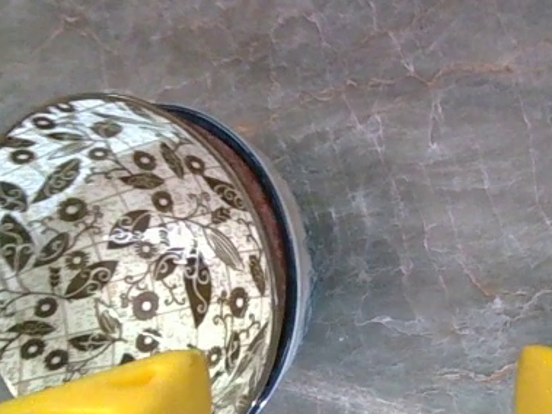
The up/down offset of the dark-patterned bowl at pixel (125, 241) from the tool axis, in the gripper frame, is 5 cm down.
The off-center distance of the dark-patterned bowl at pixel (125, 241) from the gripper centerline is 9 cm left.
